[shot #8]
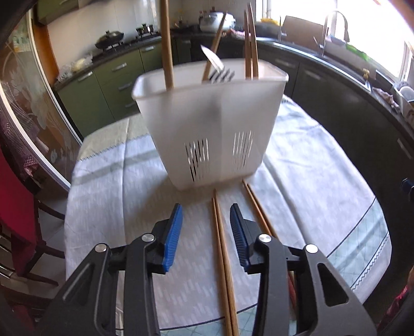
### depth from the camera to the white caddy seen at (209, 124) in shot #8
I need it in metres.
Roughly 0.143 meters.

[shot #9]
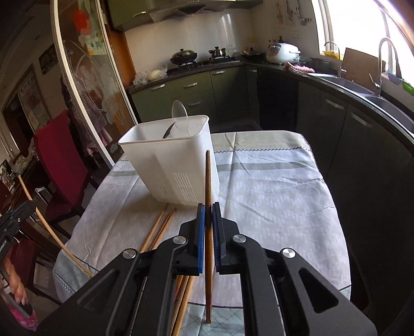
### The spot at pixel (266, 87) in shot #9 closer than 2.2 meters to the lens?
yes

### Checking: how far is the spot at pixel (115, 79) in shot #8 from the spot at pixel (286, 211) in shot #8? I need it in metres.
roughly 1.623 meters

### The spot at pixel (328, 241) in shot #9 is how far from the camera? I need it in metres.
0.185 meters.

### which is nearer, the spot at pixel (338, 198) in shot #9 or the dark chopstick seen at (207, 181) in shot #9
The nearer one is the dark chopstick seen at (207, 181) in shot #9.

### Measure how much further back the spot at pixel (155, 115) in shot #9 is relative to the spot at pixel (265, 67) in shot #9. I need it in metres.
Approximately 0.597 meters.

